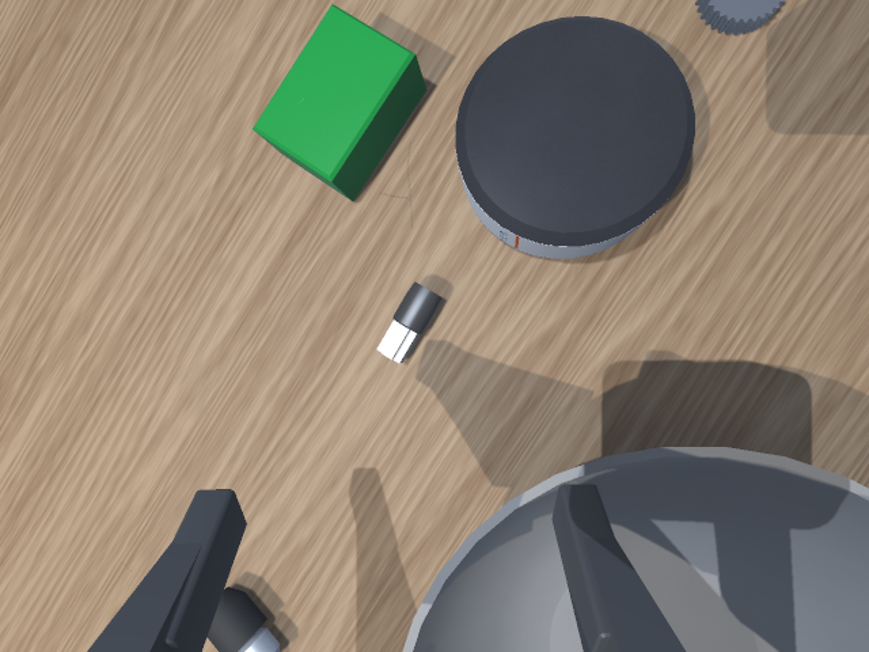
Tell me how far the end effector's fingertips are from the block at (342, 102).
15.1 cm
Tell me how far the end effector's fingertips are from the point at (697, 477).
10.6 cm
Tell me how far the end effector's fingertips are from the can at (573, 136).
13.6 cm
